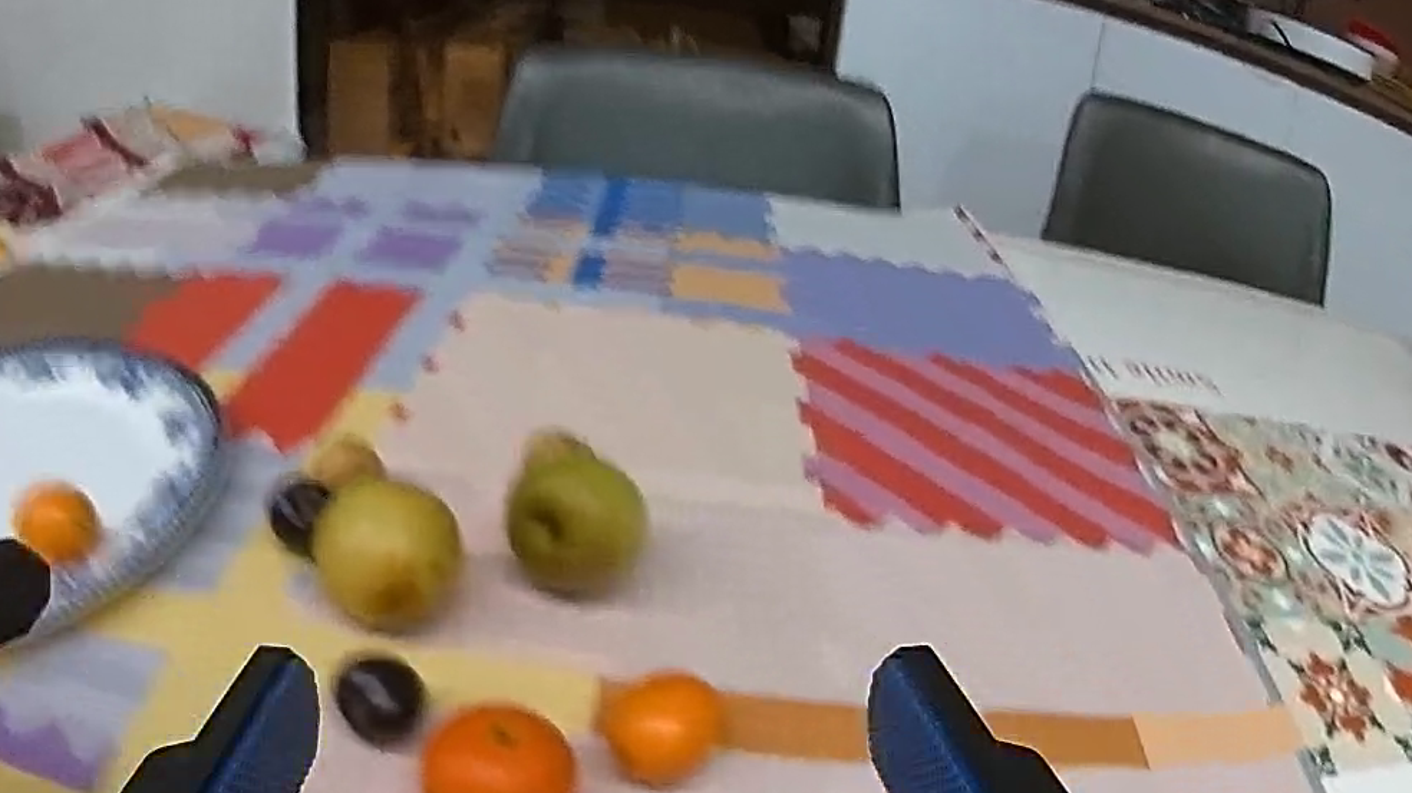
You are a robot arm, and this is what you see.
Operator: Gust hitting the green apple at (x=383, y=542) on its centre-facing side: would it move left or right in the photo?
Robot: left
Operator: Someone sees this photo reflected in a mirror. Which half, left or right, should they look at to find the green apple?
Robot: right
